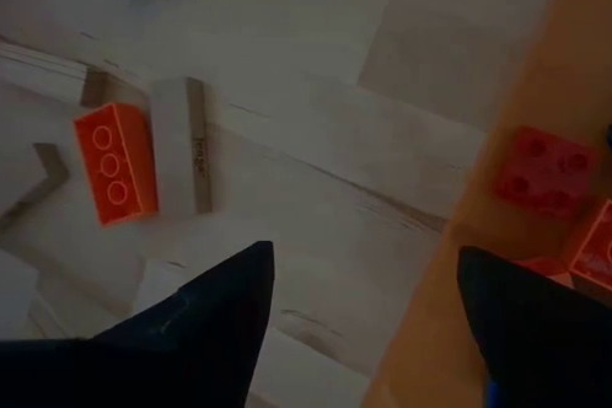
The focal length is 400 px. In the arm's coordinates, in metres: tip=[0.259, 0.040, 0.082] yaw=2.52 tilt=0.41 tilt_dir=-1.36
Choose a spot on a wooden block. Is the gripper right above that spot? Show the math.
Wooden block: pixel (177, 94)
Spot straight below the gripper: (411, 210)
Offset right in the picture ≈ -0.126 m
Offset up in the picture ≈ 0.060 m
Picture right, in the arm's axes = (cos(yaw), sin(yaw)) = (cos(2.52), sin(2.52)) = (-0.813, 0.582)
Picture up, in the arm's axes = (-sin(yaw), cos(yaw)) = (-0.582, -0.813)
Move = offset right × picture right + offset up × picture up = -0.126 × (-0.813, 0.582) + 0.060 × (-0.582, -0.813) = (0.068, -0.122) m
Target = tip + move = (0.259, 0.040) + (0.068, -0.122) = (0.327, -0.082) m
Distance to move = √(0.068² + (-0.122)²) = 0.140 m
Lined up (within 0.02 m)? 0.140 ≥ 0.02, so no
